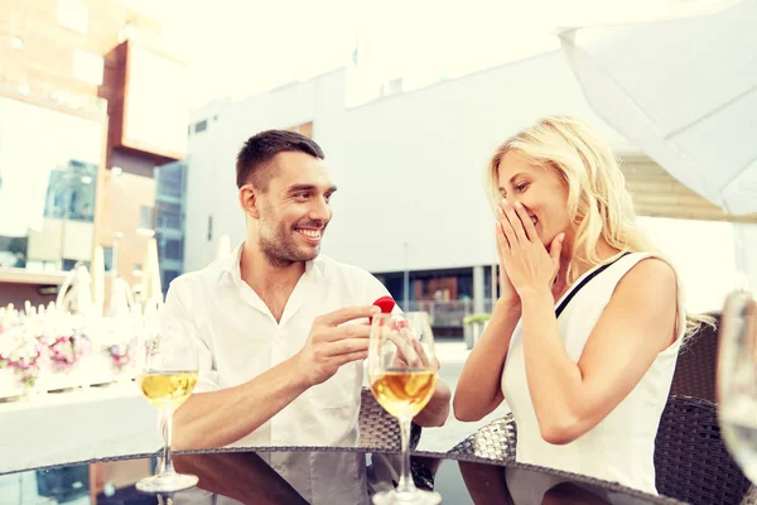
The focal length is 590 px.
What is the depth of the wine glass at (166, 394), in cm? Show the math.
Edges: (172, 329), (167, 504)
Physical size: about 31.8 cm
Size in the image = sqrt((172 - 167)^2 + (504 - 329)^2) = 175 px
Depth = focal length * physical size / size in the image = 590 * 31.8 / 175 = 107.2 cm
